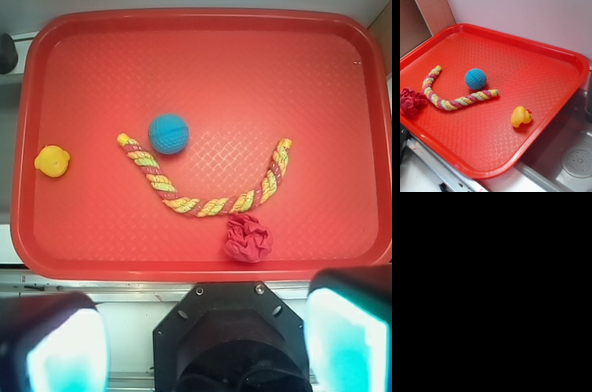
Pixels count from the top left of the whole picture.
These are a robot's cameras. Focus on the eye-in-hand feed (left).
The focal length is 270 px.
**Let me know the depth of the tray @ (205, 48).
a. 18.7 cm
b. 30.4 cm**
b.

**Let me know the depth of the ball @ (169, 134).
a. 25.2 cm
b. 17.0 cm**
a.

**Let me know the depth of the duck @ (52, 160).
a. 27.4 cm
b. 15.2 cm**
a.

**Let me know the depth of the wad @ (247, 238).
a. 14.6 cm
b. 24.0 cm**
b.

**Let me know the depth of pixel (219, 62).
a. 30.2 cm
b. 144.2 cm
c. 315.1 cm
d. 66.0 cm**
a.

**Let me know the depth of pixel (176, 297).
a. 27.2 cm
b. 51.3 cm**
a.

